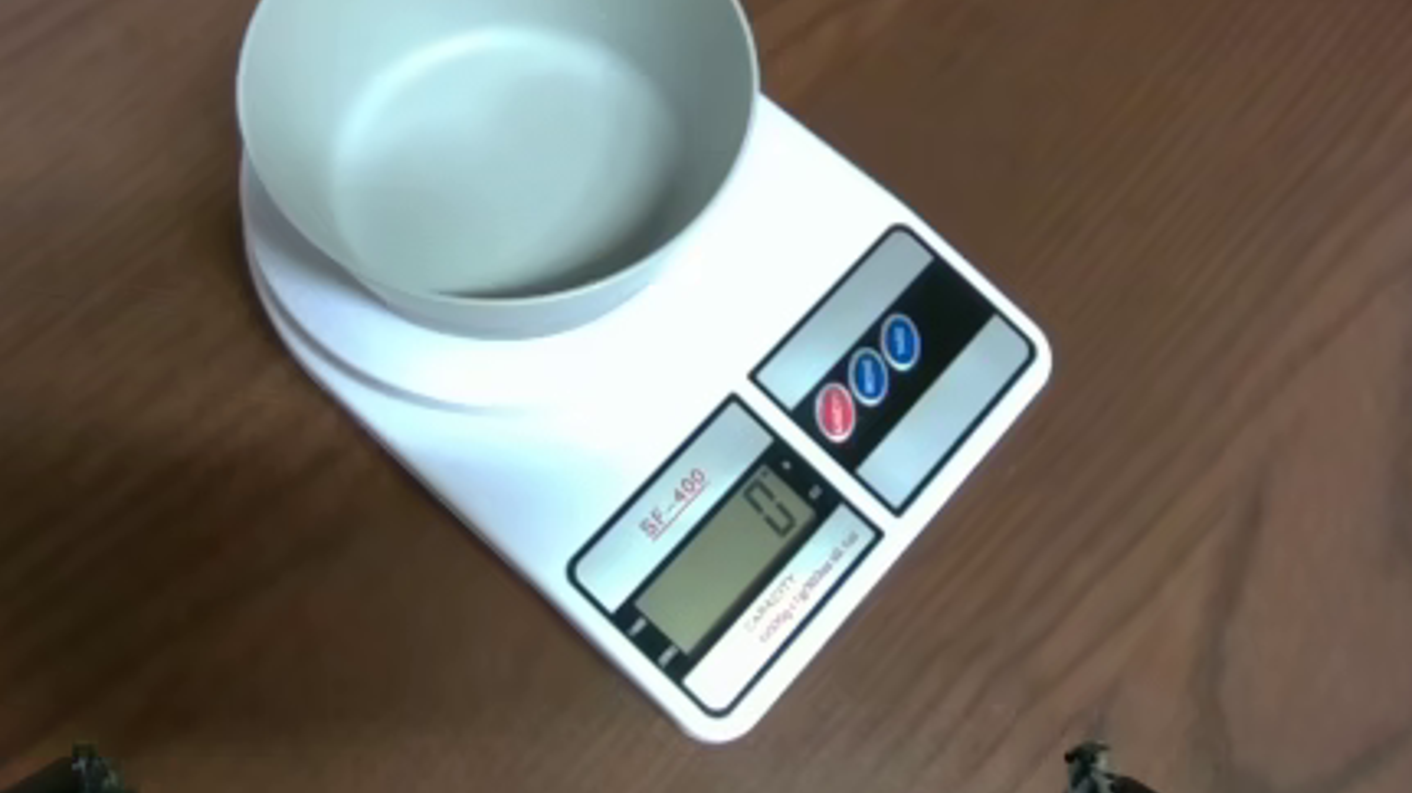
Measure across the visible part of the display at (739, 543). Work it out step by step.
Real size ~ 5.1 cm
Edge pixels: (661, 626), (792, 488)
Size in pixels = sqrt((792 - 661)**2 + (626 - 488)**2) = 190 px
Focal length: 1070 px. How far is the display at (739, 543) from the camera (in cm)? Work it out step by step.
Distance from the camera = focal length * real size / size in pixels = 1070 * 5.1 / 190 = 28.7 cm
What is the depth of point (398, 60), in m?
0.29
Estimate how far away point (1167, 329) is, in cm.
32.2
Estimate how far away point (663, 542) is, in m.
0.28
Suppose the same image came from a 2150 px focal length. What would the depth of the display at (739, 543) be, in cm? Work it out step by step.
Distance from the camera = focal length * real size / size in pixels = 2150 * 5.1 / 190 = 57.7 cm
